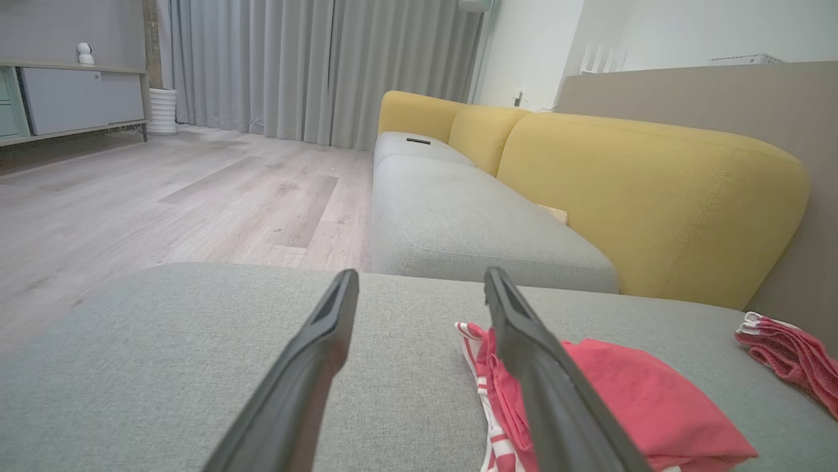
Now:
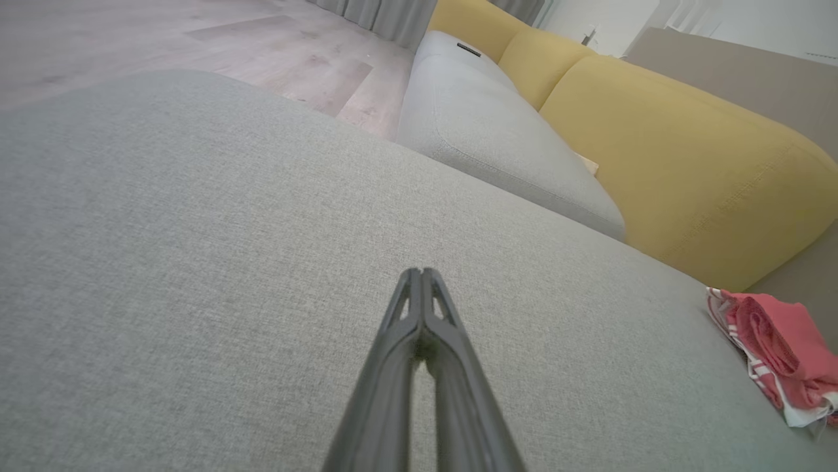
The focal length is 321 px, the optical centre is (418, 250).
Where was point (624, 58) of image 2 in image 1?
[555, 108]
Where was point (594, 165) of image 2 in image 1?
[563, 213]
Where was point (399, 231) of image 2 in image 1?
[373, 402]
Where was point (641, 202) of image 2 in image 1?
[620, 238]
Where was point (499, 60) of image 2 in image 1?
[448, 140]
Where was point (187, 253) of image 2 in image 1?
out of view
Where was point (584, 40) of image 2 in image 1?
[516, 102]
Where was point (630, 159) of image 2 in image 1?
[593, 200]
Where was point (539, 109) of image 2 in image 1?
[496, 174]
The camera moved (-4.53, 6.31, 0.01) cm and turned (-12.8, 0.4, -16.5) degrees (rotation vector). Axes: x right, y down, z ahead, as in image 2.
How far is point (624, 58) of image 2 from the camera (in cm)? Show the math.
Match in image 1: (555, 108)
Lens distortion: small
Without the rotation = (555, 108) rotated by (12.8, -0.4, 16.5) degrees = (618, 66)
Disparity in y = 66 − 58 = 8 px, too small to triangulate
Depth by eye ≈ 159.9 cm
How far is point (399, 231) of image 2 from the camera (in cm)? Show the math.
Match in image 1: (373, 402)
Lens distortion: small
Without the rotation = (373, 402) rotated by (12.8, -0.4, 16.5) degrees = (345, 305)
Disparity in y = 305 − 231 = 74 px
Pixels from centre = 305 − 250 = 55 px
Depth = (focal length × move down − pixels from centre × move ahead) ÷ disparity = (321 × 6.31 − 55 × 0.01) ÷ 74 = (2025.51 − 0.55) ÷ 74 = 2024.96 ÷ 74 = 27.4 cm
